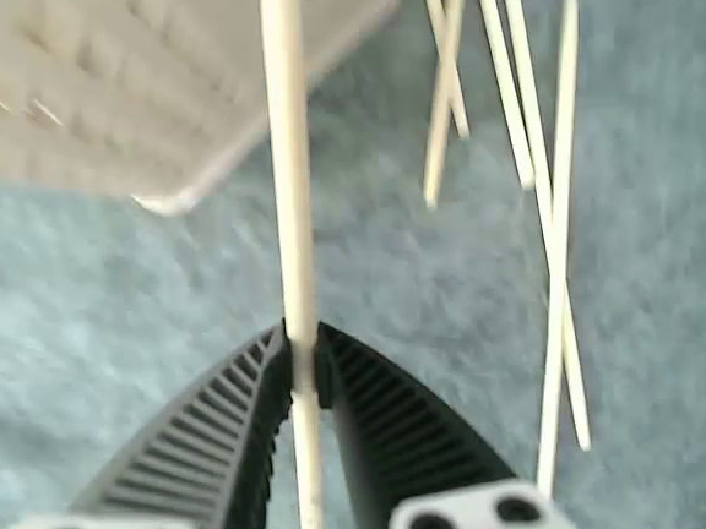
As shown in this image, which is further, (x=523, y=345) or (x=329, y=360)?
(x=523, y=345)

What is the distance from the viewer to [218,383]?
105 mm

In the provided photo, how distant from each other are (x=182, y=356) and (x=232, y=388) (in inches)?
5.82

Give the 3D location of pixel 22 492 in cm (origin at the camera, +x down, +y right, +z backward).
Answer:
(10.2, -14.8, -24.9)

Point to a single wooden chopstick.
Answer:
(287, 158)

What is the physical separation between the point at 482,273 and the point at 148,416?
15.6 centimetres

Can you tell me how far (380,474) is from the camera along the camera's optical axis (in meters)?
0.086

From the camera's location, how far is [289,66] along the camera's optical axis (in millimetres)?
103

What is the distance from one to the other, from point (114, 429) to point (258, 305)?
84 millimetres

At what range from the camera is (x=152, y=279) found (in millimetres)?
243

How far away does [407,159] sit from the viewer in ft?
0.755

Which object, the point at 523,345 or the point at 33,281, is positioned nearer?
the point at 523,345

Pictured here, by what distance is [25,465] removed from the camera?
0.249 m

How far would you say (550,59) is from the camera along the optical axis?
224 mm

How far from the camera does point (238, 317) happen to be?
238mm

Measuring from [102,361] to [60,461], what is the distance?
0.158 feet

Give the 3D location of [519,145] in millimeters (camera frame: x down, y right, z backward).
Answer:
(-48, 67, -224)
